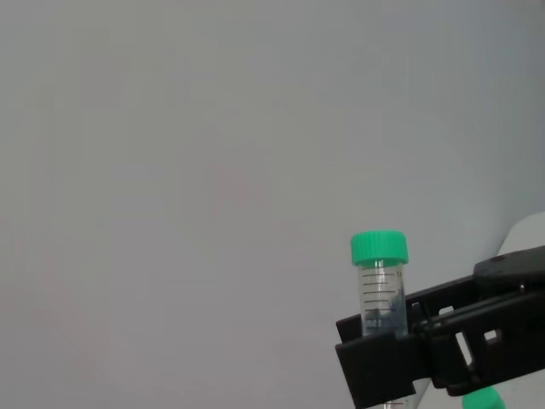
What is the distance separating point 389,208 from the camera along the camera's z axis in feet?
1.72

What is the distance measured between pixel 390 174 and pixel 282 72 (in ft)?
0.52

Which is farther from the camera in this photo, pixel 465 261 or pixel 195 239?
pixel 465 261

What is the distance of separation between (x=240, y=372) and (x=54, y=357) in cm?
13.5

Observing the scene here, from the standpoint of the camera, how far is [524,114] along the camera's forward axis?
2.317ft

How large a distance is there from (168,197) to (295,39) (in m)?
0.20

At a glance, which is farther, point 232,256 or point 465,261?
point 465,261

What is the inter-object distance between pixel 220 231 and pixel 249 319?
72 millimetres

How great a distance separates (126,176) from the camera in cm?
36.0

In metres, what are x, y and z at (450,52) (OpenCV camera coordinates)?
(0.219, -0.184, 0.624)

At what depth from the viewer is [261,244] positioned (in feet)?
1.38

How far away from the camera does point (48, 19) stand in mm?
341

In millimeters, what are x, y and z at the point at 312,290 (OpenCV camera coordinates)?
(39, 71, 444)

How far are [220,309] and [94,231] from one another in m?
0.11

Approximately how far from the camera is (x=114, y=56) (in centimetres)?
36.6

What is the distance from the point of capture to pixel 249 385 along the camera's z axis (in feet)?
1.28

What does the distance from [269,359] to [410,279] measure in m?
0.19

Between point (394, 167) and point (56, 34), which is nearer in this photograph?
point (56, 34)

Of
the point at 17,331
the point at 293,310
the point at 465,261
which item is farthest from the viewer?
the point at 465,261

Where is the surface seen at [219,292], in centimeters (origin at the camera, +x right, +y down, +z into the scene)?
(-3.6, 6.5, 38.9)

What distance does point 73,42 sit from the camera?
1.149 feet

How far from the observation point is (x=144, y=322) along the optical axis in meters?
0.35

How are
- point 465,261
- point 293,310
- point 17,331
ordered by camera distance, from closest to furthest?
point 17,331 → point 293,310 → point 465,261
